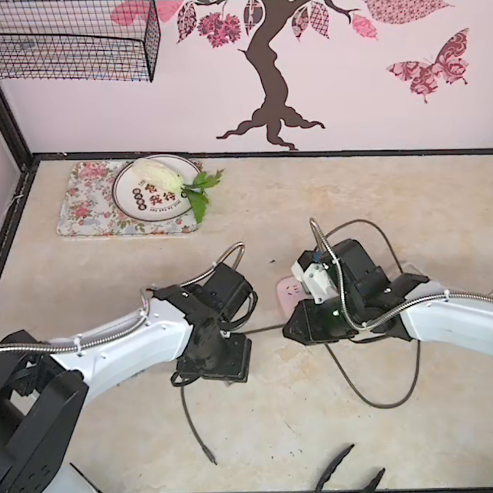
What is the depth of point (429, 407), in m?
0.869
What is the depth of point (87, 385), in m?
0.460
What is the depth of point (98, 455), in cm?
82.7
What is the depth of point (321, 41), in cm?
107.0
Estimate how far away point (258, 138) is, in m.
1.235
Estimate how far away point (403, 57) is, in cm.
110.8
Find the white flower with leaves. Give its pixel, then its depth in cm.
(163, 172), 112.6 cm
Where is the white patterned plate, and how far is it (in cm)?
(150, 188), 115.8 cm
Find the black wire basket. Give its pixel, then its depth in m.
(40, 15), 0.949 m
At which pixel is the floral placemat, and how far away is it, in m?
(88, 208), 1.133 m
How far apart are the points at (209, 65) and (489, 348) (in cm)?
77.5
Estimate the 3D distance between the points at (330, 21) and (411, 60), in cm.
20.8
